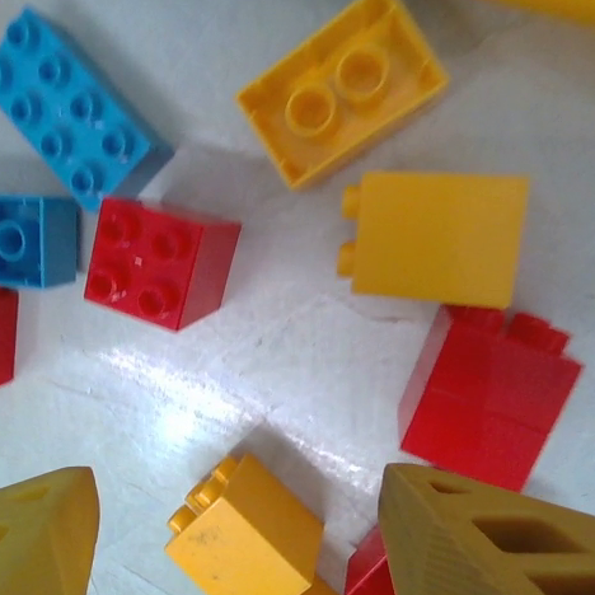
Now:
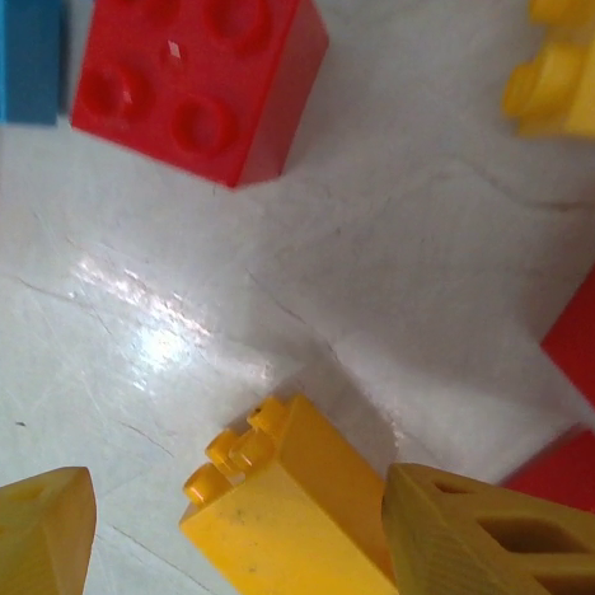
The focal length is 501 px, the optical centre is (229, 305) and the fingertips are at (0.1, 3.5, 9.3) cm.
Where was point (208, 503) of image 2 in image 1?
[182, 531]
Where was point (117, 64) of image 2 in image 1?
[109, 269]
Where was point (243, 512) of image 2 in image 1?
[205, 535]
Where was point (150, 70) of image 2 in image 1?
[127, 270]
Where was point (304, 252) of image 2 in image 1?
[240, 355]
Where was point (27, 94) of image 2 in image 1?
[57, 269]
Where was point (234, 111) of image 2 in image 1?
[173, 290]
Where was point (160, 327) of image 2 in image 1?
[150, 410]
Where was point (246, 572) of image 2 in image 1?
[211, 579]
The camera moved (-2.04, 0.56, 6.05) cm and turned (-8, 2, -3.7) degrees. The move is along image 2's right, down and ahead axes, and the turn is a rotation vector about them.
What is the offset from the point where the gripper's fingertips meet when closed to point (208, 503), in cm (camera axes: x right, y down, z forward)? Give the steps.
In image 1: (182, 531)
Lens distortion: small
With the camera's turn undone = (182, 531) rotated by (8, -2, 3.7) degrees = (155, 448)
Disparity in y = 448 - 503 = -55 px
Pixels from centre = 448 - 305 = 143 px
Depth = (focal length * move down - pixels from centre * move ahead) / disparity = (501 * 0.56 - 143 * 6.05) / (-55) = (280.56 - 865.15) / (-55) = -584.59 / (-55) = 10.6 cm
Right of the camera = (x - centre x) * depth / focal length = (208 - 229) * 10.6 / 501 = -0.4 cm
Down from the camera = (y - centre y) * depth / focal length = (503 - 305) * 10.6 / 501 = 4.2 cm
From the fingertips = (right, down, depth) - fingertips = (-0.4, 4.2, 10.6) - (0.1, 3.5, 9.3) = (-0.5, 0.7, 1.3) cm
Between the fingers? maybe
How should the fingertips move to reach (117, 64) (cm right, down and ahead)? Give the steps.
In image 1: (109, 269)
Lens distortion: small
With the camera's turn undone = (109, 269) rotated by (8, -2, 3.7) degrees = (93, 188)
Disparity in y = 188 - 64 = 124 px
Pixels from centre = 188 - 305 = -117 px
Depth = (focal length * move down - pixels from centre * move ahead) / disparity = (501 * 0.56 - (-117) * 6.05) / 124 = (280.56 - (-707.85)) / 124 = 988.41 / 124 = 8.0 cm
Right of the camera = (x - centre x) * depth / focal length = (117 - 229) * 8.0 / 501 = -1.8 cm
Down from the camera = (y - centre y) * depth / focal length = (64 - 305) * 8.0 / 501 = -3.8 cm
From the fingertips = (right, down, depth) - fingertips = (-1.8, -3.8, 8.0) - (0.1, 3.5, 9.3) = (-1.9, -7.3, -1.3) cm
Between the fingers? no
